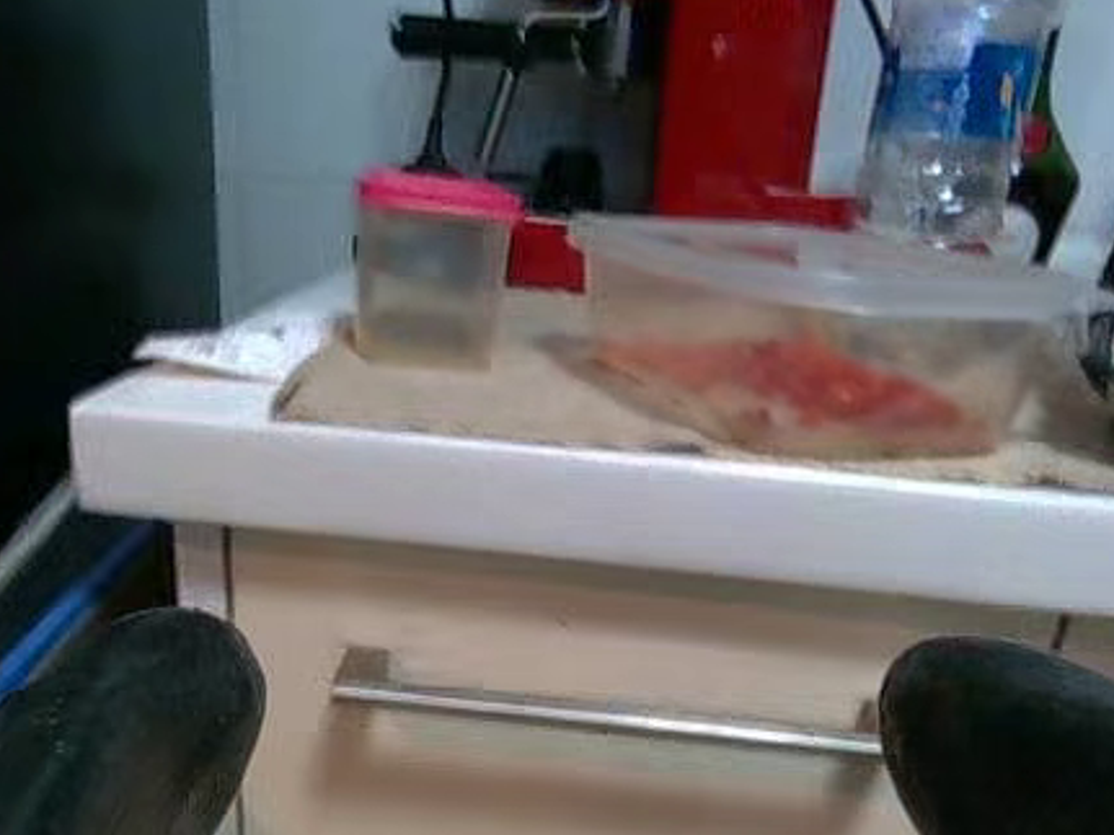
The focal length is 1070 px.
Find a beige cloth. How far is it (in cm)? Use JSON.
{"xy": [544, 391], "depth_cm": 38.5}
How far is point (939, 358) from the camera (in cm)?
33.4
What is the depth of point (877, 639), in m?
0.349
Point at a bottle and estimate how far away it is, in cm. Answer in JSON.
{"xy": [975, 9], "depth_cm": 43.9}
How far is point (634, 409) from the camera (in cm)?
36.8
